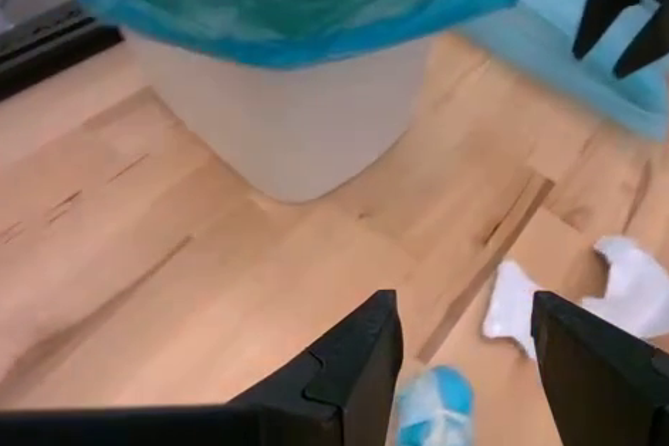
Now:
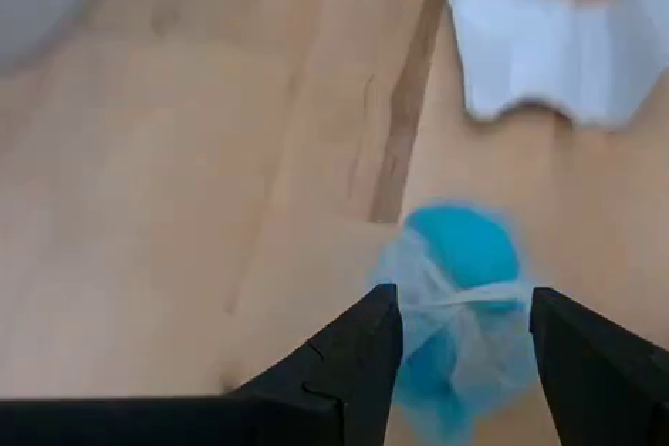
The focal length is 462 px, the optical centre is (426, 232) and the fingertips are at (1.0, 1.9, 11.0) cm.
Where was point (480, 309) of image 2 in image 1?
[448, 418]
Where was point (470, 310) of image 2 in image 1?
[444, 417]
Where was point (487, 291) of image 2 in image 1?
[454, 413]
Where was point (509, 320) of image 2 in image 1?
[459, 429]
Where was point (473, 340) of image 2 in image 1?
[439, 431]
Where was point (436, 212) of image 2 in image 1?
[447, 372]
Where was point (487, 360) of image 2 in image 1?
[442, 442]
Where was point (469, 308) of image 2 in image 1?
[443, 416]
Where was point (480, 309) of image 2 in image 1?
[448, 418]
